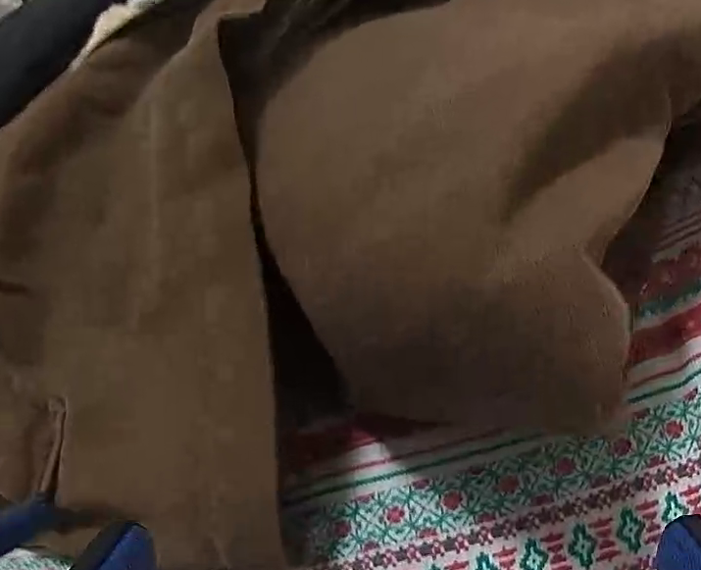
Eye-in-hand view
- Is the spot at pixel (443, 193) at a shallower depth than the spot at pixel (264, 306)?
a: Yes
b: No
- a: Yes
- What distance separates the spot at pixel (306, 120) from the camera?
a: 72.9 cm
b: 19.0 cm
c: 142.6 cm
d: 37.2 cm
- b: 19.0 cm
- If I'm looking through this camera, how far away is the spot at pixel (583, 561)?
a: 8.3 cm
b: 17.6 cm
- b: 17.6 cm
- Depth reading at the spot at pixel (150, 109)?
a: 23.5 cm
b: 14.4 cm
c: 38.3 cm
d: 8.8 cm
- a: 23.5 cm
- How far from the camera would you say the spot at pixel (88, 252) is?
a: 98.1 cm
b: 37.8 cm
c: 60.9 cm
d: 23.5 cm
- d: 23.5 cm
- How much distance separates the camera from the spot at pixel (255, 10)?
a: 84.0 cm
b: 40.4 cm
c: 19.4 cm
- c: 19.4 cm
